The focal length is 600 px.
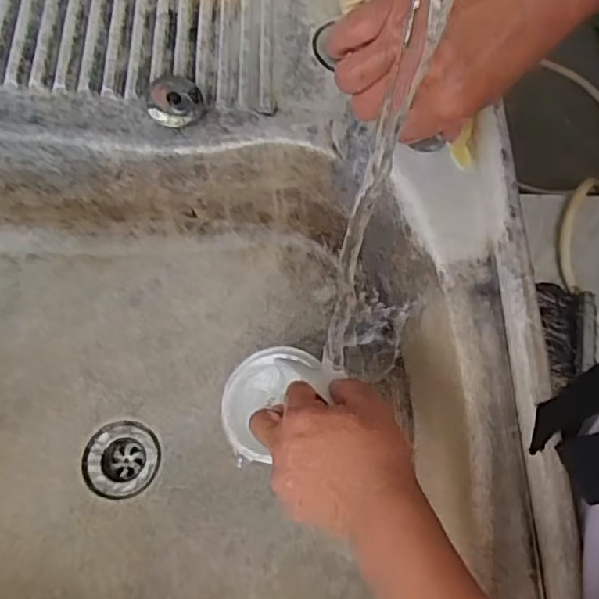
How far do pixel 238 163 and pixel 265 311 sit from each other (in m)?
0.148

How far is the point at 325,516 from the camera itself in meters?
0.338

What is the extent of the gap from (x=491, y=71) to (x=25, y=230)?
0.484 m

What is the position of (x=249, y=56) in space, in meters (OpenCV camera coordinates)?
(-0.047, -0.230, 0.565)

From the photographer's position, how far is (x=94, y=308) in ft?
1.996

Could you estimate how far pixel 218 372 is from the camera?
580mm

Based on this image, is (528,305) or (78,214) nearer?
(528,305)

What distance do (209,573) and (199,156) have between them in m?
0.353

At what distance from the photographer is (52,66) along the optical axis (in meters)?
0.533

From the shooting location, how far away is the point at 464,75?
29.7 cm

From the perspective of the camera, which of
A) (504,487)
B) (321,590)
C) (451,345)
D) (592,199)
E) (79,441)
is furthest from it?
(592,199)

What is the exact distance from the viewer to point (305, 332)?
22.46 inches

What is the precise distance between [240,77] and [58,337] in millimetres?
306

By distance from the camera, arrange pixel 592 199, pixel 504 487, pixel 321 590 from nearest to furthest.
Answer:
pixel 504 487 → pixel 321 590 → pixel 592 199

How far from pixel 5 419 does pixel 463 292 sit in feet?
1.445

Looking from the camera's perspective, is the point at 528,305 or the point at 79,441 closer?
the point at 528,305

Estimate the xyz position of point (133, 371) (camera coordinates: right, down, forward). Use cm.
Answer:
(-16.1, 7.0, 59.0)

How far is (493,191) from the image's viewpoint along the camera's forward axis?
0.410m

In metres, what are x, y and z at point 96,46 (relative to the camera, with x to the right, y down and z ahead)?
(-0.183, -0.229, 0.549)

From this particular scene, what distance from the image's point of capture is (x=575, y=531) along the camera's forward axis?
31.9cm

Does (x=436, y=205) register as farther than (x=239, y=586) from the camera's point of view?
No

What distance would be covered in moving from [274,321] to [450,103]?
31.8 centimetres

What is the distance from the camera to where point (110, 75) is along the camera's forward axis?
0.536 meters
